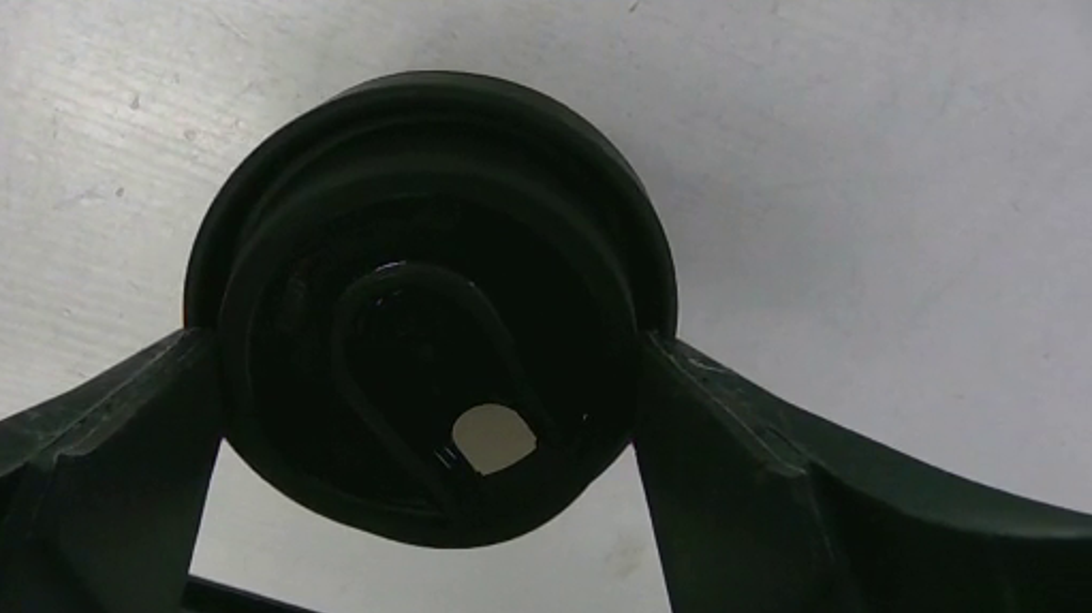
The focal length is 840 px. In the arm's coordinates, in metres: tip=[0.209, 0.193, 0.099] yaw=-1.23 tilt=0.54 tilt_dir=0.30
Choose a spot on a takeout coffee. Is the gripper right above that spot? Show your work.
Takeout coffee: pixel (428, 231)
Spot straight below the gripper: (410, 310)
Gap right in the picture: about 0.003 m
Gap up in the picture: about 0.017 m
Picture right, in the arm's axes = (cos(yaw), sin(yaw)) = (cos(-1.23), sin(-1.23)) = (0.334, -0.942)
Picture up, in the arm's axes = (-sin(yaw), cos(yaw)) = (0.942, 0.334)
Move = gap right * picture right + gap up * picture up = 0.003 * (0.334, -0.942) + 0.017 * (0.942, 0.334) = (0.017, 0.003) m
Target = tip + move = (0.209, 0.193) + (0.017, 0.003) = (0.226, 0.196) m
Distance to move = sqrt(0.017^2 + 0.003^2) = 0.017 m
Lined up (within 0.02 m)? 0.017 < 0.02, so yes
